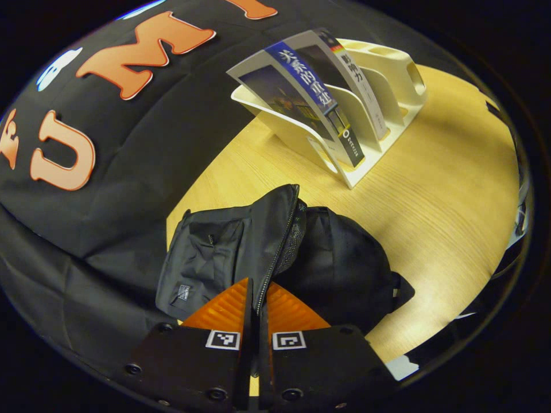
Prompt: Are the camera and the surface at <399, 194> more than 10 cm apart? Return a boolean.
Response: true

Prompt: Estimate the distance between the camera and the surface at <386, 140>. Measure in cm. Leave out the unit.
Response: 26.2

Prompt: I want to know how far the surface at <267, 94> is from the surface at <399, 194>. Measure in cm. Leave out the unit.
Response: 26.6

Prompt: Depth estimate for the surface at <373, 241>, please. Measure in cm. Leave out the unit.
Response: 19.8

Prompt: Using depth, how far is the surface at <373, 241> from the surface at <386, 140>? Measure in cm. Leave out the unit.
Response: 20.5

Prompt: Tell me the distance from the viewpoint to the surface at <227, 217>. Measure in cm. Leave out the unit.
Response: 35.9

Prompt: If you measured straight from the surface at <262, 195> to the surface at <175, 115> with a ruler, what would you get? Measure in cm. Leave out the unit.
Response: 41.7

Prompt: Is the surface at <267, 94> nearer to the point the photo was taken from than the surface at <175, 115>? Return a boolean.
Response: true

